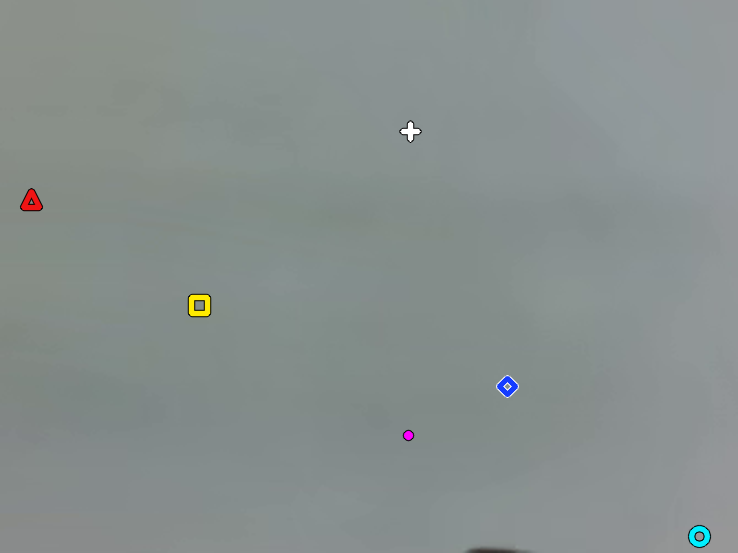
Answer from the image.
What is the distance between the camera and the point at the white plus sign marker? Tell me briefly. Depth: 573 millimeters.
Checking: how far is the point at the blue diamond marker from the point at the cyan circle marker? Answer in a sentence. The distance is about 86 millimeters.
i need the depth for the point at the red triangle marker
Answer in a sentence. The camera is 543 millimeters from the point at the red triangle marker.
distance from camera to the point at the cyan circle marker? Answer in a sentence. Its depth is about 493 millimeters.
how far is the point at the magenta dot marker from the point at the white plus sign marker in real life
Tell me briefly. Approximately 140 millimeters.
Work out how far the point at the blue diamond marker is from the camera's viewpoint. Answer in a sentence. I'd say 517 millimeters.
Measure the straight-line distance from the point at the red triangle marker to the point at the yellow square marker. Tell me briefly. Estimated: 86 millimeters.
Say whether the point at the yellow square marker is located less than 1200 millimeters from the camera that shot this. Yes
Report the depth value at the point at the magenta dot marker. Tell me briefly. Estimated at 504 millimeters.
